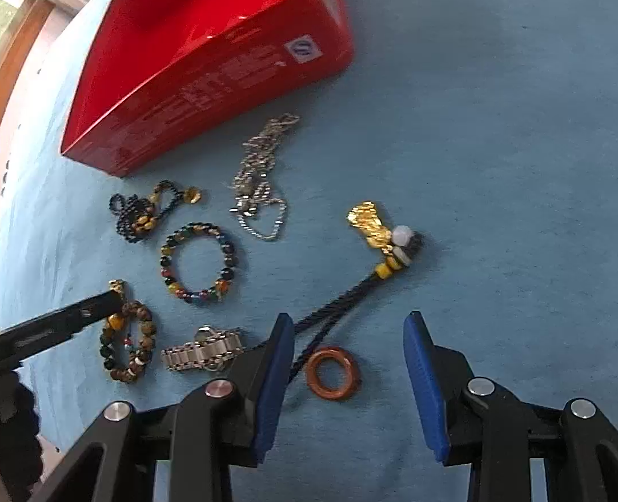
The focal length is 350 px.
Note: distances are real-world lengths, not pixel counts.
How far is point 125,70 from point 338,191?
0.30 metres

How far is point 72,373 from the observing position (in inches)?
12.16

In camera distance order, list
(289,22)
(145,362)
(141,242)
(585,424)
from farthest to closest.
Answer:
1. (141,242)
2. (145,362)
3. (289,22)
4. (585,424)

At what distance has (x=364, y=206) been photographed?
0.18m

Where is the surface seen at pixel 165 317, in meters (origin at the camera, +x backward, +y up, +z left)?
(-0.238, -0.049, 0.105)

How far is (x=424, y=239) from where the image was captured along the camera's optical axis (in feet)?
0.53

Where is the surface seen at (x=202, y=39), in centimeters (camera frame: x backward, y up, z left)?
(-27.2, 19.2, 10.4)

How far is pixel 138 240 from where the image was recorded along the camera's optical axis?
0.844ft

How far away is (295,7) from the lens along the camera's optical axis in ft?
0.47

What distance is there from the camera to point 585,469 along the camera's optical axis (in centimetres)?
4.2

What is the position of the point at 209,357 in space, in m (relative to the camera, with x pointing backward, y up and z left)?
(-0.201, -0.065, 0.061)

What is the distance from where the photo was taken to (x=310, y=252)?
0.19 meters

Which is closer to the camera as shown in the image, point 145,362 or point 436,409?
point 436,409

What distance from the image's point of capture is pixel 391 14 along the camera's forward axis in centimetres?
18.5

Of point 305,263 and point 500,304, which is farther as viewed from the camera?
point 305,263

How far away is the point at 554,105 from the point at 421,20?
0.10 meters

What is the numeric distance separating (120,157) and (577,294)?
0.33 metres

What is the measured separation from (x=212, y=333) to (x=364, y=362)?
0.320ft

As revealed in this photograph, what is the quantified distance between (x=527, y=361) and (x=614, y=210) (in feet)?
0.28

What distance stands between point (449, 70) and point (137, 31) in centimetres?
36.7

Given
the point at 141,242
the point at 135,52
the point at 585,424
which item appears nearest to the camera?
the point at 585,424

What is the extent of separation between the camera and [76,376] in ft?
0.99
